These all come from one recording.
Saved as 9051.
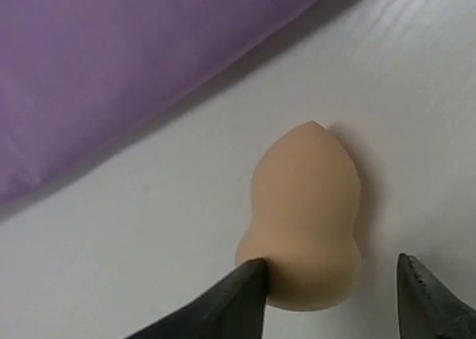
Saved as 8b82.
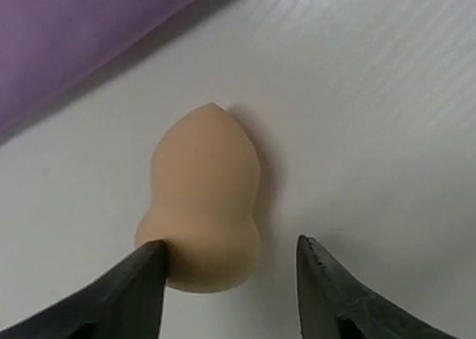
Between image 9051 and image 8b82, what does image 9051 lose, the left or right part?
Right

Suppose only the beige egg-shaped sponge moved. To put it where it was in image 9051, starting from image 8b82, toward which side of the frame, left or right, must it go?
Right

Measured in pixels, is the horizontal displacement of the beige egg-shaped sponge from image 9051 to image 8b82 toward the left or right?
Left

